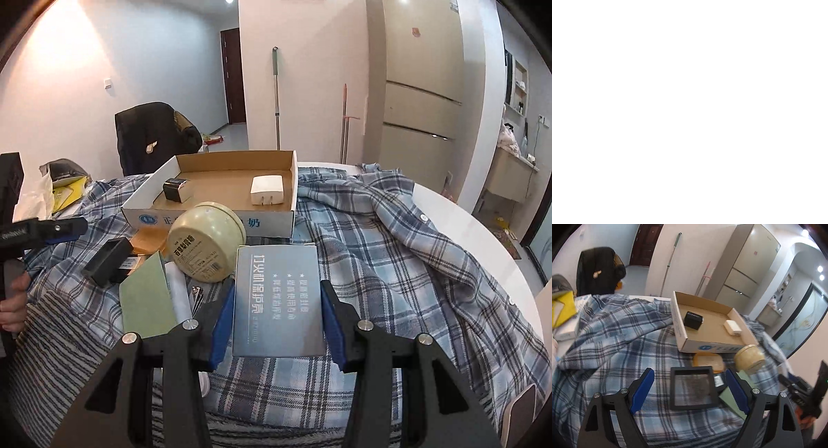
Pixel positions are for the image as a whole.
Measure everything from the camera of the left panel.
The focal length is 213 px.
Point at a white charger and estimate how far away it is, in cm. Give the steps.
Location: (265, 190)
Edge pixels: (250, 191), (284, 188)
Span in pixels = √((284 − 250)² + (191 − 188)²) = 34 px
Actual span ≈ 4.6 cm
Distance = focal length × actual span ÷ span in pixels = 213 × 4.6 ÷ 34 = 28.8 cm
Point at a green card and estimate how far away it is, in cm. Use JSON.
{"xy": [147, 303], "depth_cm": 15.5}
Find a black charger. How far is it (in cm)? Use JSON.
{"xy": [175, 190], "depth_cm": 29.9}
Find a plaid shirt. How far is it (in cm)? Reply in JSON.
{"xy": [397, 248], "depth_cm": 22.6}
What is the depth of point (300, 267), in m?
0.120
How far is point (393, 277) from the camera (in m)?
0.198
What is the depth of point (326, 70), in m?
1.164
